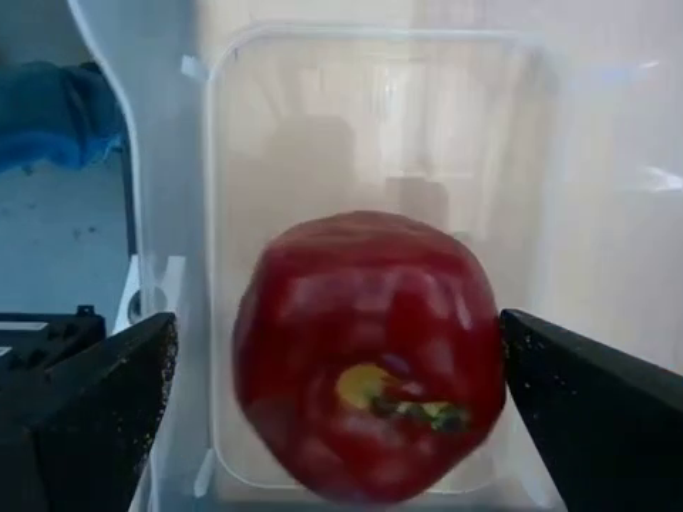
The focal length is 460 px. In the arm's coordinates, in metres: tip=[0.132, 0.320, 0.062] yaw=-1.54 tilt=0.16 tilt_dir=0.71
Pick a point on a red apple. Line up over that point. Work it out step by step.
Red apple: at (369, 354)
Going straight down, the gripper lands at: (339, 333)
Gap right in the image ≈ 0.007 m
Gap up in the image ≈ -0.001 m
Image right, in the arm's axes = (cos(yaw), sin(yaw)) = (cos(-1.54), sin(-1.54)) = (0.031, -1.000)
Image up, in the arm's axes = (-sin(yaw), cos(yaw)) = (1.000, 0.031)
Move = gap right · image right + gap up · image up = 0.007 · (0.031, -1.000) + (-0.001) · (1.000, 0.031) = (-0.001, -0.007) m
Target = tip + move = (0.132, 0.320) + (-0.001, -0.007) = (0.131, 0.313) m
Distance to move = √((-0.001)² + (-0.007)²) = 0.007 m
Lined up before the move (within 0.02 m)? 0.007 < 0.02, so yes
